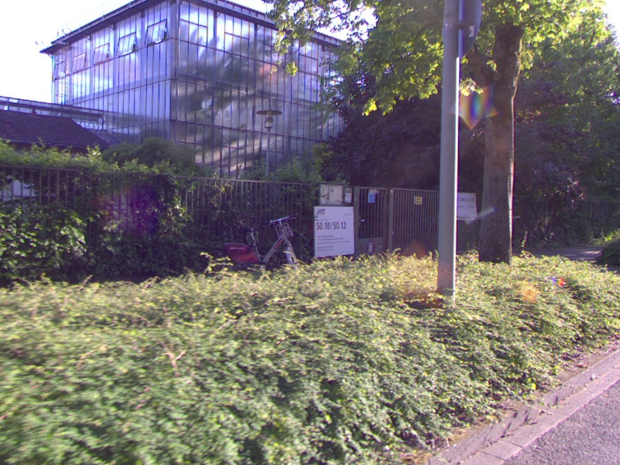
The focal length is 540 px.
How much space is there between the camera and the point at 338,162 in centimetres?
1921

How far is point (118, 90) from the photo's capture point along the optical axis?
30.0 metres

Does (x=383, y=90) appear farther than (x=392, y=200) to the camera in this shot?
No

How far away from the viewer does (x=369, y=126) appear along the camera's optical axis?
18672 millimetres

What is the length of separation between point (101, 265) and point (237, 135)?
78.1 feet

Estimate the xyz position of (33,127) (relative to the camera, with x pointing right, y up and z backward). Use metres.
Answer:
(-13.55, 4.95, -24.97)

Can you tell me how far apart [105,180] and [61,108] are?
81.3ft

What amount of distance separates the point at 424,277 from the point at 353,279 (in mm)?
1116

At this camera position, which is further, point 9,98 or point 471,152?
point 9,98

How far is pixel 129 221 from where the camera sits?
309 inches

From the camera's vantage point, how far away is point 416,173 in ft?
56.6

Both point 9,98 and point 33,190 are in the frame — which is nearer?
point 33,190

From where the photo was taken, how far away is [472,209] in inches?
639

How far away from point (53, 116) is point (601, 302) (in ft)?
93.1

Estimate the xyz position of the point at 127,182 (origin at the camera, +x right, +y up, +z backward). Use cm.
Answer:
(-294, 78, -846)

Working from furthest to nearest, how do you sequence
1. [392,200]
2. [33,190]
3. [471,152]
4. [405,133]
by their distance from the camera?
1. [405,133]
2. [471,152]
3. [392,200]
4. [33,190]

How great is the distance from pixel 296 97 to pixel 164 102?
9.99 meters

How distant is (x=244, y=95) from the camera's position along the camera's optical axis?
100ft

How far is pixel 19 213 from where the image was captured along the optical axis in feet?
21.8

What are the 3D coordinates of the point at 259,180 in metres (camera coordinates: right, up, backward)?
(-0.93, 0.91, -9.89)

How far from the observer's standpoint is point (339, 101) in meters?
18.8

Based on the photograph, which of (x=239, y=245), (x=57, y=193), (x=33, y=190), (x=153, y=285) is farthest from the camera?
(x=239, y=245)

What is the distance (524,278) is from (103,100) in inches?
1167
